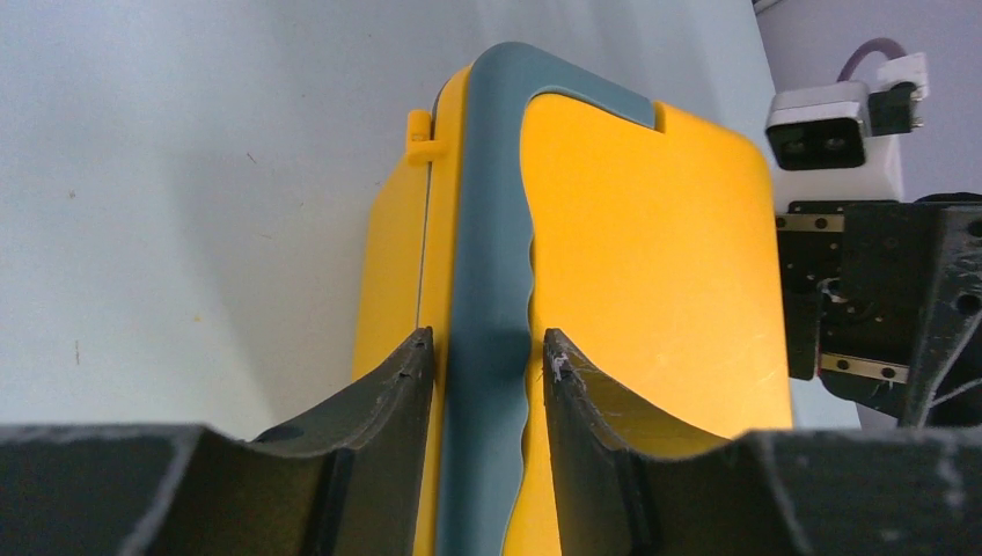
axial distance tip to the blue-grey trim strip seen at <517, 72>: 6.7 cm
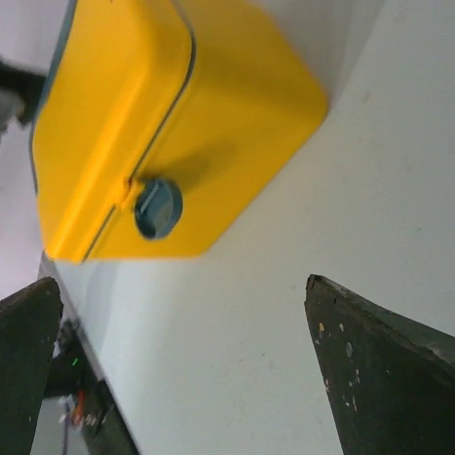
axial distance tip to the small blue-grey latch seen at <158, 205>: 11.5 cm
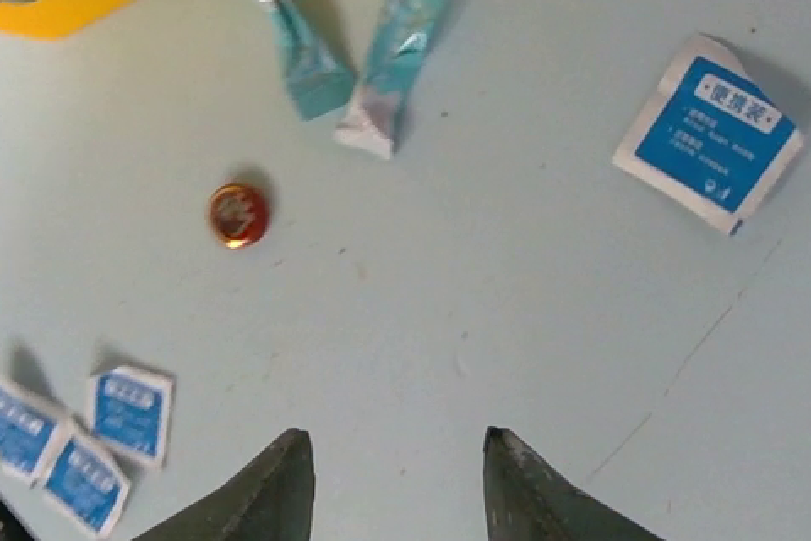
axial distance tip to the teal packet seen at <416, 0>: 17.6 cm
